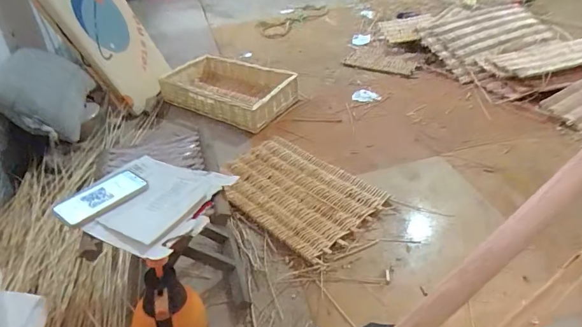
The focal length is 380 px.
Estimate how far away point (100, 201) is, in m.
0.71
